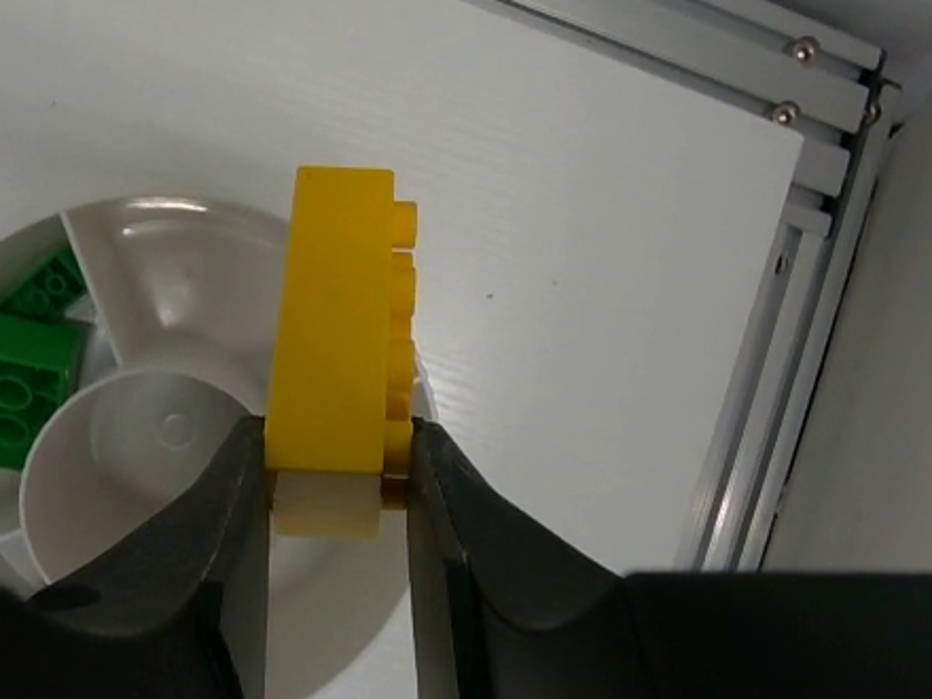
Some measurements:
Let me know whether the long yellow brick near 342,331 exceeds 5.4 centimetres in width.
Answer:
No.
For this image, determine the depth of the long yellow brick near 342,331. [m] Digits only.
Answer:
0.140
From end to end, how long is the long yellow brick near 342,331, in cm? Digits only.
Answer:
6.8
